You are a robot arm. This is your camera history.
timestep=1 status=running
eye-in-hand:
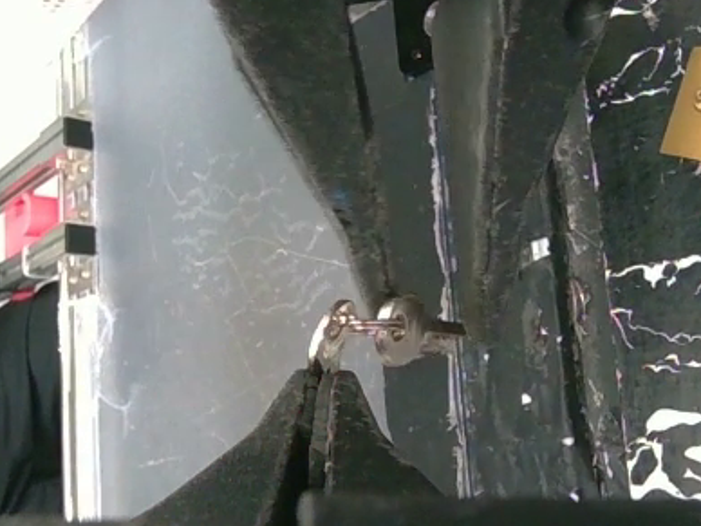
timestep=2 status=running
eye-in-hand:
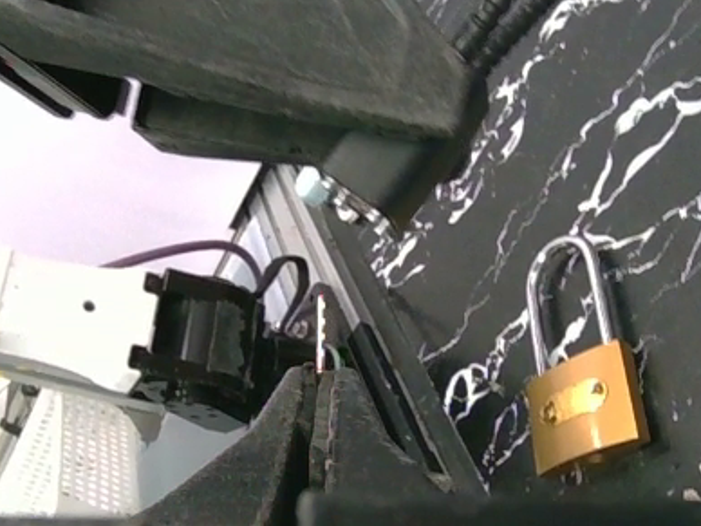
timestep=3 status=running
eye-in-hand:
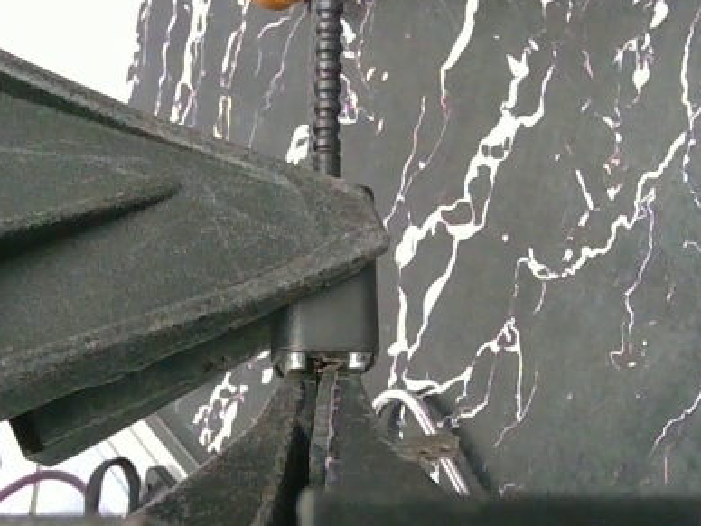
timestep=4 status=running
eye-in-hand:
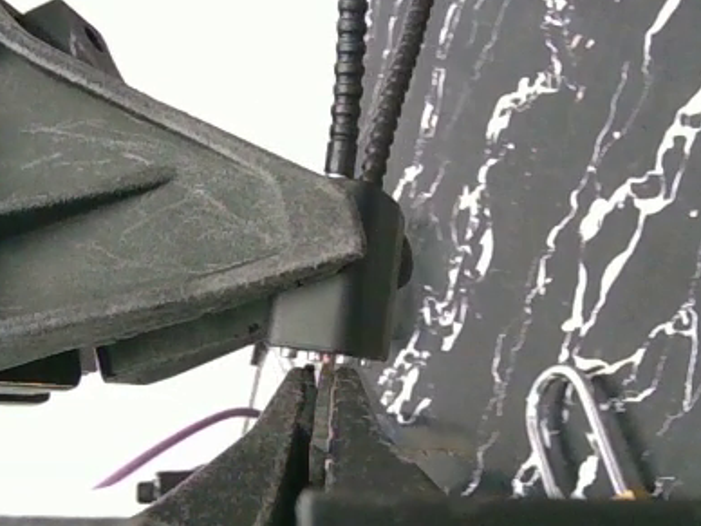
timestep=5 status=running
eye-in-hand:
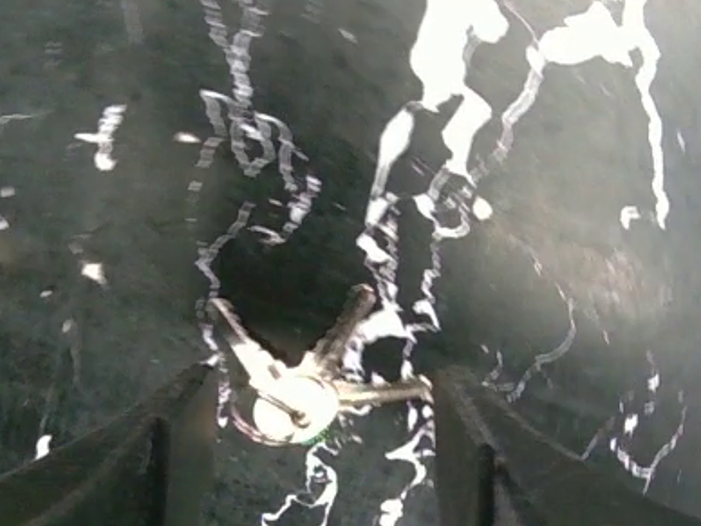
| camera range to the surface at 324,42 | 7 inches |
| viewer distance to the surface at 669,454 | 8 inches |
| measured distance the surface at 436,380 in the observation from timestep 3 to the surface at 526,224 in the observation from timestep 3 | 3 inches |
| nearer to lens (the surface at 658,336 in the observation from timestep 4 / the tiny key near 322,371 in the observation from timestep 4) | the tiny key near 322,371 in the observation from timestep 4 |
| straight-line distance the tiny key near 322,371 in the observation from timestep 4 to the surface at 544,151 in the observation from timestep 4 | 11 inches |
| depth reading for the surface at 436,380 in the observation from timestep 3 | 14 inches |
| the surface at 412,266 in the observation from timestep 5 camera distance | 8 inches |
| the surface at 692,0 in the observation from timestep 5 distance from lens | 7 inches |
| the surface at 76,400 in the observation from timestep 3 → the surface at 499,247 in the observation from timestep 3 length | 8 inches |
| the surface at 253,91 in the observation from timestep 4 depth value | 27 inches |
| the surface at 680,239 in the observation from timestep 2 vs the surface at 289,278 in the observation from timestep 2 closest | the surface at 680,239 in the observation from timestep 2 |
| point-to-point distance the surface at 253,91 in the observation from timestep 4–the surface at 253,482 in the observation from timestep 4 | 25 inches |
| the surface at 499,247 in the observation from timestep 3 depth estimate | 13 inches |
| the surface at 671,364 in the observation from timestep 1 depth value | 13 inches |
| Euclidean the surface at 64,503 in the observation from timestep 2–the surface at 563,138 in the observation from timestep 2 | 24 inches |
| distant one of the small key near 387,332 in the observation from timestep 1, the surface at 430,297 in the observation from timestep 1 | the surface at 430,297 in the observation from timestep 1 |
